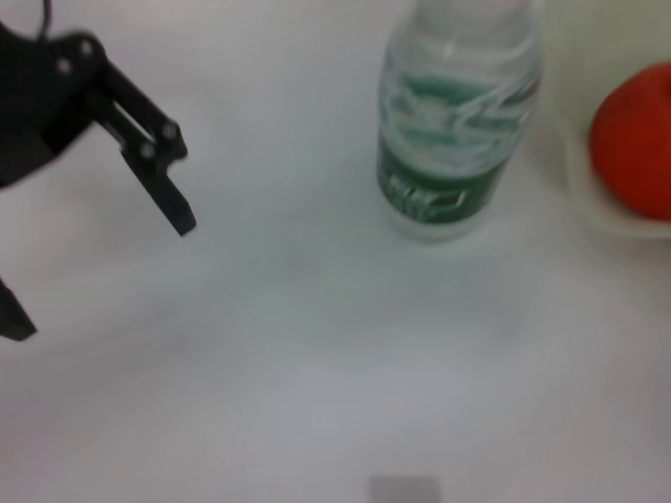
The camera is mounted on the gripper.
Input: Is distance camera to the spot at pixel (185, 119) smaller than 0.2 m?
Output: No.
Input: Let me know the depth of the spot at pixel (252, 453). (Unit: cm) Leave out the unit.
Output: 29.8
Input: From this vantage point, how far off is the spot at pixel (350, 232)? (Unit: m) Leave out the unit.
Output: 0.333
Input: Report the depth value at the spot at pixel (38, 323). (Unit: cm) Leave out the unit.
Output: 32.3
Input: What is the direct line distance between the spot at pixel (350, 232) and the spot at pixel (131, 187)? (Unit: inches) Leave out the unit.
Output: 4.8
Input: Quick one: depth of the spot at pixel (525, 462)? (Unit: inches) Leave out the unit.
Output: 11.5
